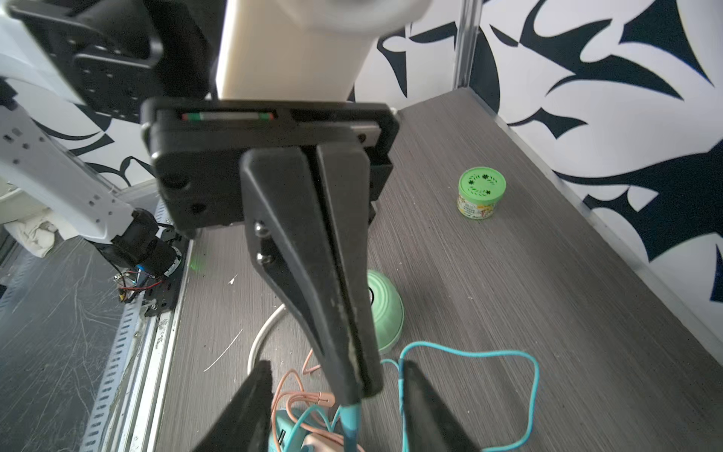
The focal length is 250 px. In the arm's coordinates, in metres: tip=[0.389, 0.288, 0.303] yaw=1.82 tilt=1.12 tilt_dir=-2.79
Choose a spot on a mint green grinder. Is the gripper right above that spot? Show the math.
Mint green grinder: at (388, 308)
Where the gripper would land: (349, 372)
Offset right in the picture: about 0.008 m
Offset up in the picture: about 0.086 m
Picture right, in the arm's axes = (cos(yaw), sin(yaw)) = (cos(1.82), sin(1.82)) = (-0.247, 0.969)
Picture up, in the arm's axes = (-sin(yaw), cos(yaw)) = (-0.969, -0.247)
Move = offset right * picture right + offset up * picture up = 0.008 * (-0.247, 0.969) + 0.086 * (-0.969, -0.247) = (-0.085, -0.013) m
Target = tip + move = (0.389, 0.288) + (-0.085, -0.013) = (0.304, 0.275) m
Distance to move = sqrt((-0.085)^2 + (-0.013)^2) = 0.086 m
Lined up (within 0.02 m)? 0.086 >= 0.02, so no
